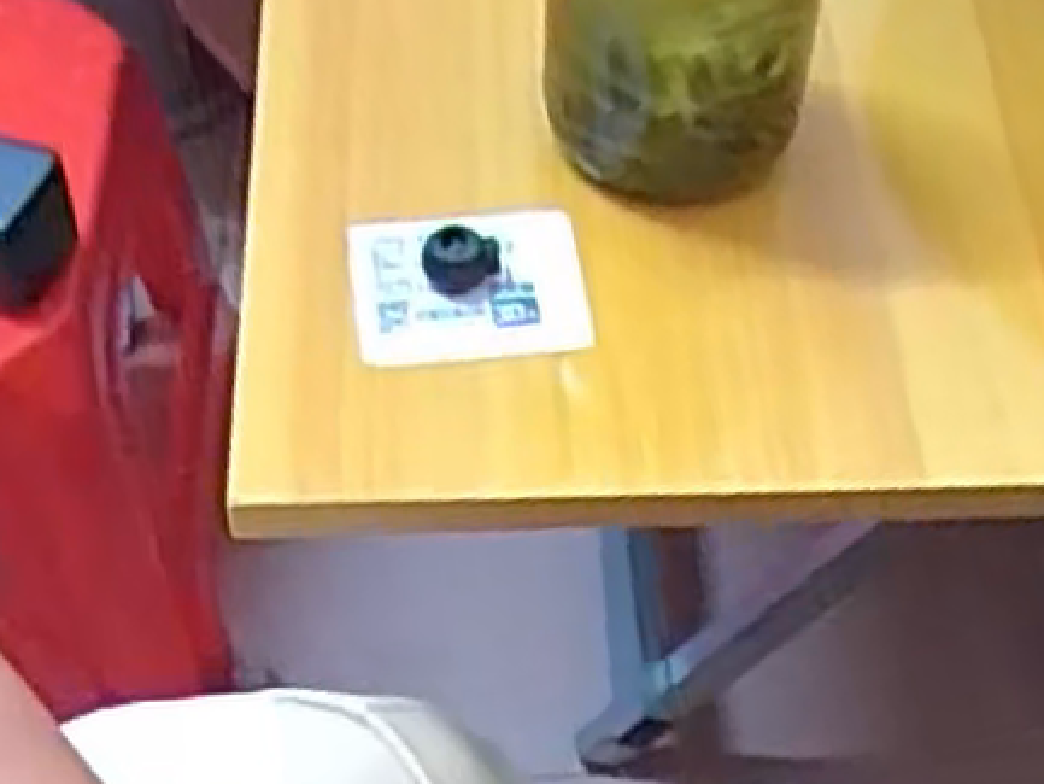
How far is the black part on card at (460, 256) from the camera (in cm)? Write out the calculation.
Opposite edges: (420, 260), (501, 260)
Actual span ≈ 2.1 cm
Span in pixels = 501 − 420 = 81 px
Focal length ≈ 1810 px
Distance from the camera = focal length × actual span / span in pixels = 1810 × 2.1 / 81 = 46.9 cm
